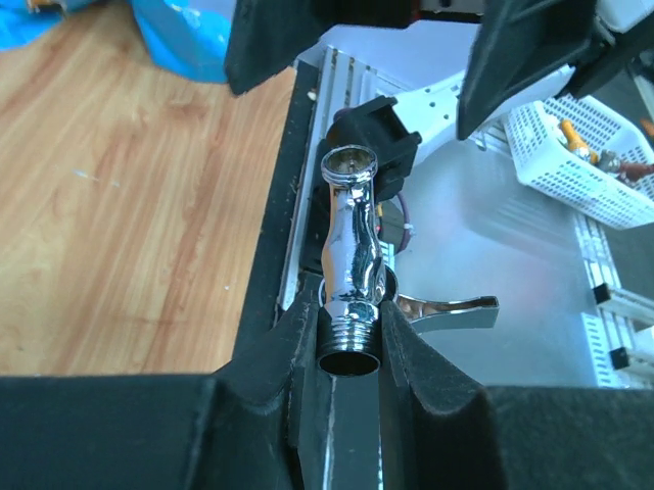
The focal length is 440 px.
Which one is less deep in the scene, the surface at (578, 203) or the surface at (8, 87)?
the surface at (8, 87)

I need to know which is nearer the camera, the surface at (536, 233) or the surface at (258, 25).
the surface at (258, 25)

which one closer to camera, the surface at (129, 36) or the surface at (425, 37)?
the surface at (129, 36)

